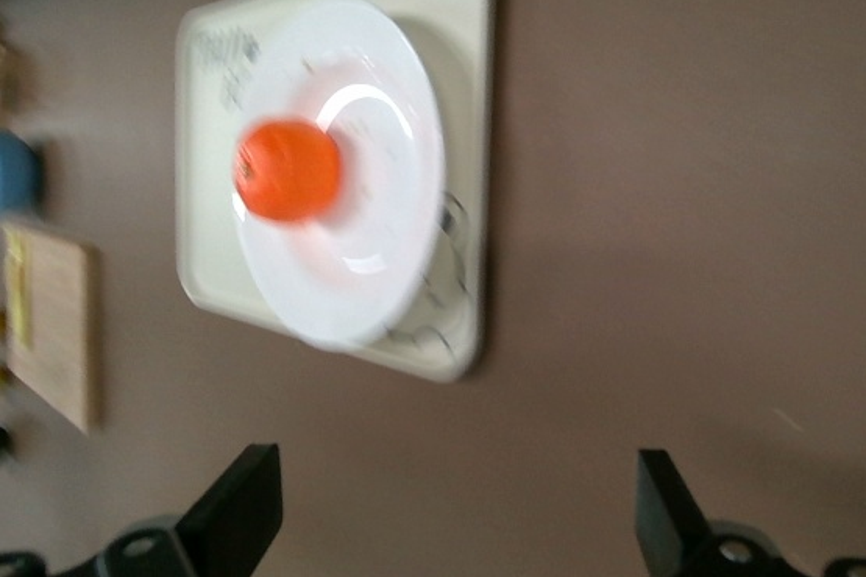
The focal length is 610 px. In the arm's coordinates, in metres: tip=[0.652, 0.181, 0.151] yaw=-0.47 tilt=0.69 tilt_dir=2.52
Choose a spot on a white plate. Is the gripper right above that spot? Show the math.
White plate: at (337, 275)
Where the gripper would land: (687, 360)
Offset right in the picture ≈ -0.264 m
Offset up in the picture ≈ 0.032 m
Picture right, in the arm's axes = (cos(yaw), sin(yaw)) = (cos(-0.47), sin(-0.47)) = (0.892, -0.453)
Picture up, in the arm's axes = (-sin(yaw), cos(yaw)) = (0.453, 0.892)
Move = offset right · picture right + offset up · picture up = -0.264 · (0.892, -0.453) + 0.032 · (0.453, 0.892) = (-0.221, 0.148) m
Target = tip + move = (0.652, 0.181) + (-0.221, 0.148) = (0.431, 0.329) m
Length of the move = √((-0.221)² + 0.148²) = 0.266 m
Lined up (within 0.02 m)? 0.266 ≥ 0.02, so no
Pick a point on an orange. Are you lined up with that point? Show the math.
Orange: at (286, 170)
Where the gripper would land: (687, 360)
Offset right in the picture ≈ -0.252 m
Offset up in the picture ≈ 0.104 m
Picture right, in the arm's axes = (cos(yaw), sin(yaw)) = (cos(-0.47), sin(-0.47)) = (0.892, -0.453)
Picture up, in the arm's axes = (-sin(yaw), cos(yaw)) = (0.453, 0.892)
Move = offset right · picture right + offset up · picture up = -0.252 · (0.892, -0.453) + 0.104 · (0.453, 0.892) = (-0.178, 0.207) m
Target = tip + move = (0.652, 0.181) + (-0.178, 0.207) = (0.474, 0.388) m
Length of the move = √((-0.178)² + 0.207²) = 0.273 m
Lined up (within 0.02 m)? 0.273 ≥ 0.02, so no
